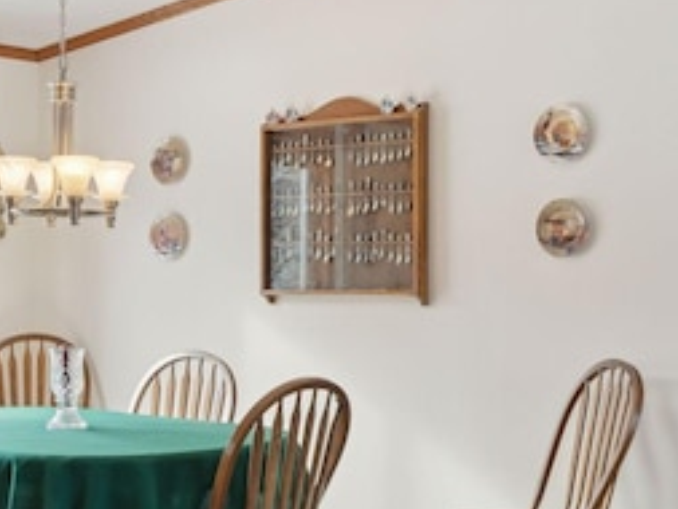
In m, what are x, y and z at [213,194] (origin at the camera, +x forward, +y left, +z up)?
(5.90, 0.56, 0.27)

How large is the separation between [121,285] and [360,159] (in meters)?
1.50

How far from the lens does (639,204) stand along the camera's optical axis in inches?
182

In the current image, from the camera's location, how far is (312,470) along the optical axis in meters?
3.73

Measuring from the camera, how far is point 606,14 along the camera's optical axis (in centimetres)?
472

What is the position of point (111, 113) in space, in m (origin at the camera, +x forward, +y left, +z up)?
(6.28, 1.07, 0.66)

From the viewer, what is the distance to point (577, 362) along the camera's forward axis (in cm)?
477

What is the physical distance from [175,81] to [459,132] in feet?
5.07

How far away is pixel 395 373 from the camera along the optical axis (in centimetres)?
526

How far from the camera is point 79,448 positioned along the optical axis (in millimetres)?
3792

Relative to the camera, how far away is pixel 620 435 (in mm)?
4422

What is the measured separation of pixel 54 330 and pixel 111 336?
0.40 m

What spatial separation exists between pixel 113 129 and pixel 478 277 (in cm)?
212

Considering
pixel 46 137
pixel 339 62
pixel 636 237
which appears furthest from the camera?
pixel 46 137

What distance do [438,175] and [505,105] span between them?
0.38 metres

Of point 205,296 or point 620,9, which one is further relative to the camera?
point 205,296

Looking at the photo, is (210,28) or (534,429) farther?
(210,28)

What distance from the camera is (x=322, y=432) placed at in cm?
368

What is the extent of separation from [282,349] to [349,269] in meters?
0.50

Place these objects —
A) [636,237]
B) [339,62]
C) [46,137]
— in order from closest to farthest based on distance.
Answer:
1. [636,237]
2. [339,62]
3. [46,137]

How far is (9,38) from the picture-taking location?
6290 millimetres

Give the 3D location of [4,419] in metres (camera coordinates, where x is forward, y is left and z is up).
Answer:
(4.44, 1.12, -0.55)
